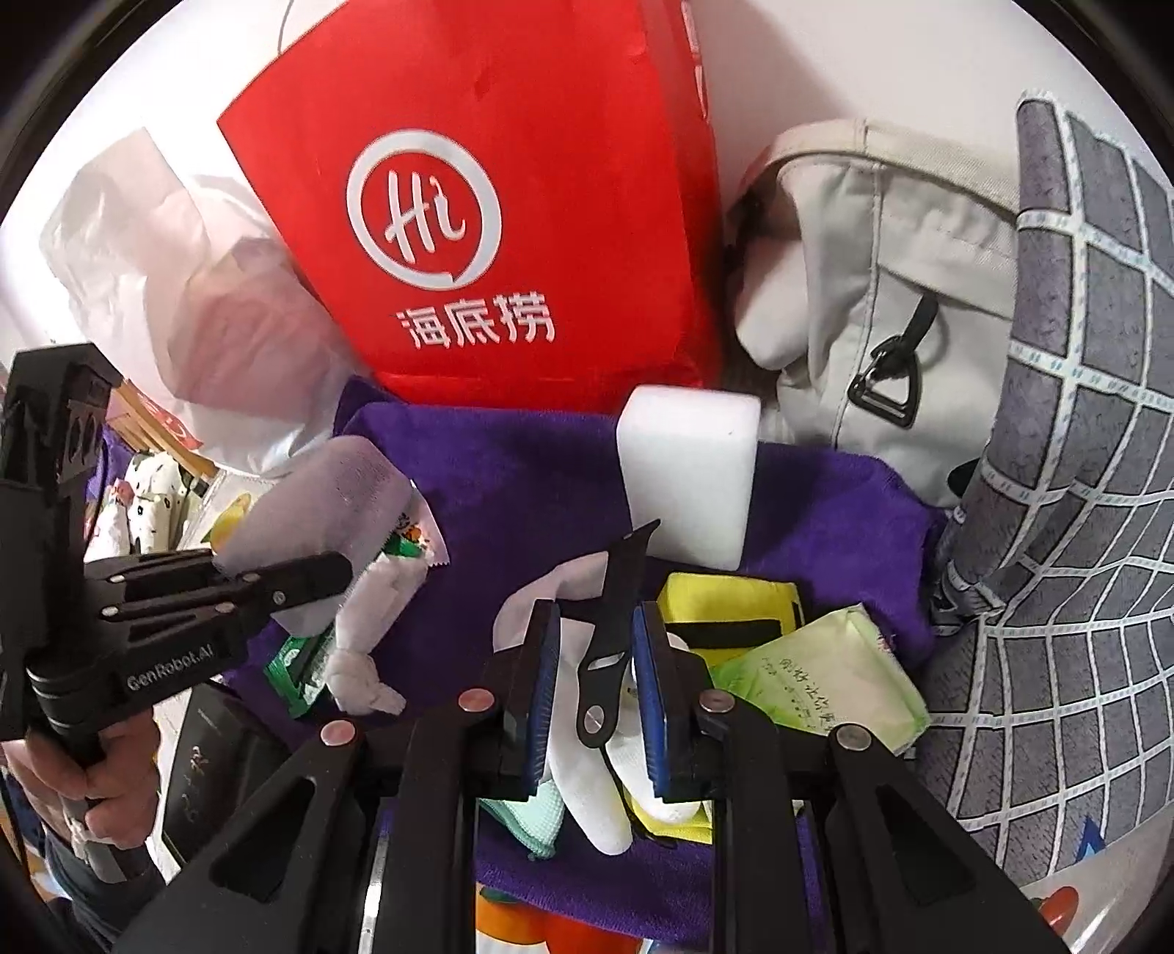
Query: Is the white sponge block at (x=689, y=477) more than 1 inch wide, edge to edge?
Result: yes
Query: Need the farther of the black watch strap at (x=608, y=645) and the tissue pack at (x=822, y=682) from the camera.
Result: black watch strap
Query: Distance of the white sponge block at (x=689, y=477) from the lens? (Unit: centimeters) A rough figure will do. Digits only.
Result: 16
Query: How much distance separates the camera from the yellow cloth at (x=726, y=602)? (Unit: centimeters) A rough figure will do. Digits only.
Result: 17
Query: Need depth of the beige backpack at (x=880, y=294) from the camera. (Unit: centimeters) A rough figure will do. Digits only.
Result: 14
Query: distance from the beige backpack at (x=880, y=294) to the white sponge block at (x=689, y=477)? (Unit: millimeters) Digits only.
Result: 113
